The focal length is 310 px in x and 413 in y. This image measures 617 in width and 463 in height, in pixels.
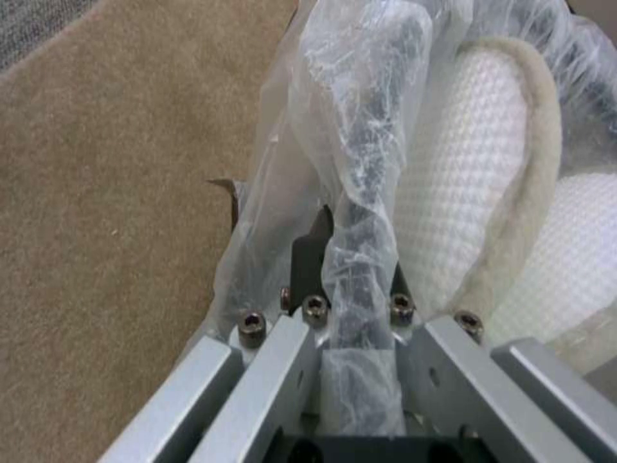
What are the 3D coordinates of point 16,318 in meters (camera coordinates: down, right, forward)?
(0.055, -0.250, 0.263)

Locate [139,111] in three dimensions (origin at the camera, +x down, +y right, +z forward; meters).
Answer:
(-0.103, -0.191, 0.349)

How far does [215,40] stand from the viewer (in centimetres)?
41.5

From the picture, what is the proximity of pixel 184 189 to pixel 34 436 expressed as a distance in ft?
0.683

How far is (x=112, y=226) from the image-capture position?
31.3 cm

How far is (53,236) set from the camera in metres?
0.289

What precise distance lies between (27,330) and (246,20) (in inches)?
14.75

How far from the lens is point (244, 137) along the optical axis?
40.3 centimetres

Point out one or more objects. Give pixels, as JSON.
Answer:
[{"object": "slipper", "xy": [475, 193]}]

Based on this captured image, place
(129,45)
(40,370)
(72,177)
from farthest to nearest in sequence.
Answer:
(129,45), (72,177), (40,370)

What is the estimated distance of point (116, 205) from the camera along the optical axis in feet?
1.046

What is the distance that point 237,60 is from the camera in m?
0.423

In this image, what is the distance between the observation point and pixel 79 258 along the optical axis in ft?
0.964

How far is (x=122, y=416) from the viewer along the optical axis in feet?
0.916

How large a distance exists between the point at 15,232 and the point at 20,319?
0.059 m

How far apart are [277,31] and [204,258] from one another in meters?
0.285

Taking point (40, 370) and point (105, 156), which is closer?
point (40, 370)

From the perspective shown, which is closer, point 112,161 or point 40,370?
point 40,370
